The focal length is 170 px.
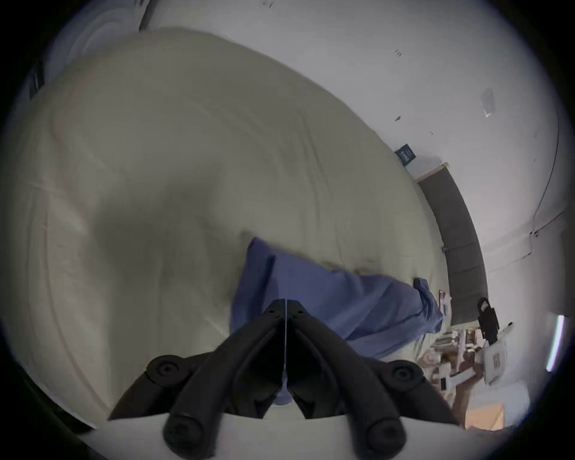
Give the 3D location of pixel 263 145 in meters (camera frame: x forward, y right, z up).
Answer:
(0.210, -0.034, 0.116)

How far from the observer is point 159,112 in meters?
0.135

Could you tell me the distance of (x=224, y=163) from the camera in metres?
0.167

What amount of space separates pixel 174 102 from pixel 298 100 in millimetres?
313

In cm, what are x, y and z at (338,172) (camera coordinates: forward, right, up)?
(29.9, 9.4, 11.0)

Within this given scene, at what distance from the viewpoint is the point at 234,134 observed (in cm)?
18.8

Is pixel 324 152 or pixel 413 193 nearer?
pixel 324 152

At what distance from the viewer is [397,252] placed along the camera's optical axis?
35.1 centimetres

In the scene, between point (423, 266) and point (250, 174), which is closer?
point (250, 174)

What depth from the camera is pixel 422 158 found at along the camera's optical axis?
0.975m

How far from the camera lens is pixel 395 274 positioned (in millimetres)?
311

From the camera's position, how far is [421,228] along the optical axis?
0.604m

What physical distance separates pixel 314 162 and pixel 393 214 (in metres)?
0.300

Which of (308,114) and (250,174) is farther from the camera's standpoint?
(308,114)

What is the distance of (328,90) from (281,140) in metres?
0.787

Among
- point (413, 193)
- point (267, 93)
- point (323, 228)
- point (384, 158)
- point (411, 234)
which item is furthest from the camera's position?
point (413, 193)

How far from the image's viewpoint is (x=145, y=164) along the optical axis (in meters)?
0.116

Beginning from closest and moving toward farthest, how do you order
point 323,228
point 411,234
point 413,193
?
point 323,228 → point 411,234 → point 413,193

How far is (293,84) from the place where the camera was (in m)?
0.402

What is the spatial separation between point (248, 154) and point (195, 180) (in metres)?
0.076

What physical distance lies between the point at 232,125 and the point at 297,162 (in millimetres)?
107

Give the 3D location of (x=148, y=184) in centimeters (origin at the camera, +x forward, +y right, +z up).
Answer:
(11.5, -12.5, 4.2)

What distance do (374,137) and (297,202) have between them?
803 millimetres
